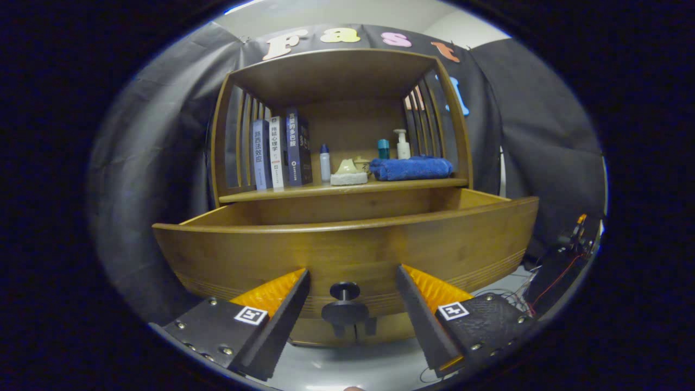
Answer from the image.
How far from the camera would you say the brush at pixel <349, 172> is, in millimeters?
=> 341 millimeters
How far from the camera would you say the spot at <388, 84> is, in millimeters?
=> 466 millimeters
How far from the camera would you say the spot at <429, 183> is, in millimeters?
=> 314 millimeters
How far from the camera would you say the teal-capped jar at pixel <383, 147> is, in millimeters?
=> 551 millimeters
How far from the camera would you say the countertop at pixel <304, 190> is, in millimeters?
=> 307 millimeters
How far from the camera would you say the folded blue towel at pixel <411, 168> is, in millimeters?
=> 360 millimeters
